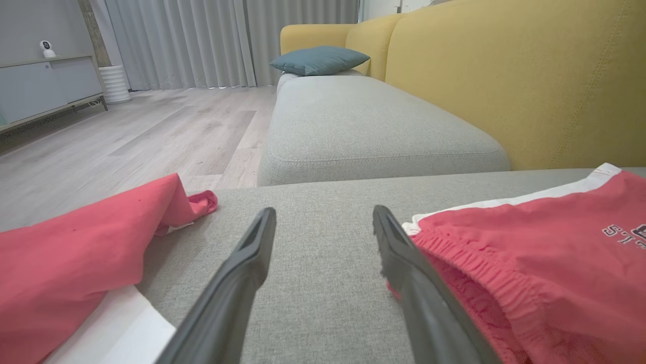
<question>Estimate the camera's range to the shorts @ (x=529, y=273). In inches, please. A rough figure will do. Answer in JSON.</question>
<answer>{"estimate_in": 5}</answer>
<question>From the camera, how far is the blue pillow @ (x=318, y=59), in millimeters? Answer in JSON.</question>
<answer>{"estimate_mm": 1446}</answer>
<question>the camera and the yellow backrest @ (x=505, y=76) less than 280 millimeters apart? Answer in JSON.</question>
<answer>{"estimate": false}</answer>
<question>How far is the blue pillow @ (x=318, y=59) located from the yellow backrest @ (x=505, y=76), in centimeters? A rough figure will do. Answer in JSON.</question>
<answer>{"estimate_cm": 111}</answer>
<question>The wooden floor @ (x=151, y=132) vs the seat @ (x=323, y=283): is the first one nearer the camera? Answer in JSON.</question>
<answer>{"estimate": false}</answer>
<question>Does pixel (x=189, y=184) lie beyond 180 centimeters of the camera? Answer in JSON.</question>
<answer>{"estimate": false}</answer>
